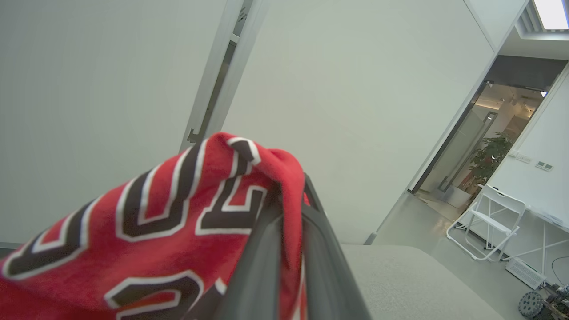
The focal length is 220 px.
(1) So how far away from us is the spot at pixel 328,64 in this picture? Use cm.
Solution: About 62.0 cm.
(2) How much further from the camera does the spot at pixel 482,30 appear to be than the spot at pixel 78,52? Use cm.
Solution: About 35.3 cm.
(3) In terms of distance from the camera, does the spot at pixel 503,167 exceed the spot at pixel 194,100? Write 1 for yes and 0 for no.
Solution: 1
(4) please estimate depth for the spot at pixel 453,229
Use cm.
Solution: About 279.7 cm.
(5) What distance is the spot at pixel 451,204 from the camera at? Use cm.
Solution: About 386.1 cm.
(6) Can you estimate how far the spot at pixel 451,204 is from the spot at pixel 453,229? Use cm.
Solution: About 134.6 cm.
